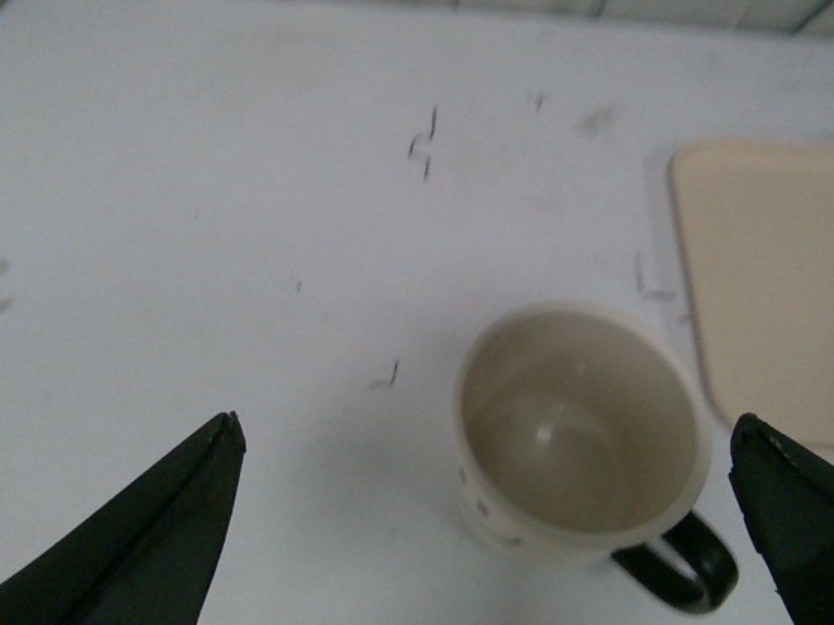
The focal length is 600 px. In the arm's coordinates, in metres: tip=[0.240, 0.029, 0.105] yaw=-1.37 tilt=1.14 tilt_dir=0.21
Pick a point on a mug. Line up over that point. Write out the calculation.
Mug: at (581, 424)
Going straight down, the gripper lands at: (437, 600)
Offset right in the picture ≈ 0.069 m
Offset up in the picture ≈ 0.074 m
Picture right, in the arm's axes = (cos(yaw), sin(yaw)) = (cos(-1.37), sin(-1.37)) = (0.199, -0.980)
Picture up, in the arm's axes = (-sin(yaw), cos(yaw)) = (0.980, 0.199)
Move = offset right × picture right + offset up × picture up = 0.069 × (0.199, -0.980) + 0.074 × (0.980, 0.199) = (0.086, -0.053) m
New position = tip + move = (0.240, 0.029) + (0.086, -0.053) = (0.326, -0.024) m
Distance to move = √(0.086² + (-0.053)²) = 0.101 m
Lined up before moving (within 0.02 m)? 0.101 ≥ 0.02, so no
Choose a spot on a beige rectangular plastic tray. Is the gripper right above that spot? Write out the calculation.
Beige rectangular plastic tray: at (788, 227)
Going straight down, the gripper lands at: (437, 600)
Offset right in the picture ≈ 0.227 m
Offset up in the picture ≈ 0.215 m
Picture right, in the arm's axes = (cos(yaw), sin(yaw)) = (cos(-1.37), sin(-1.37)) = (0.199, -0.980)
Picture up, in the arm's axes = (-sin(yaw), cos(yaw)) = (0.980, 0.199)
Move = offset right × picture right + offset up × picture up = 0.227 × (0.199, -0.980) + 0.215 × (0.980, 0.199) = (0.256, -0.180) m
New position = tip + move = (0.240, 0.029) + (0.256, -0.180) = (0.496, -0.151) m
Distance to move = √(0.256² + (-0.180)²) = 0.313 m
Lined up (within 0.02 m)? 0.313 ≥ 0.02, so no
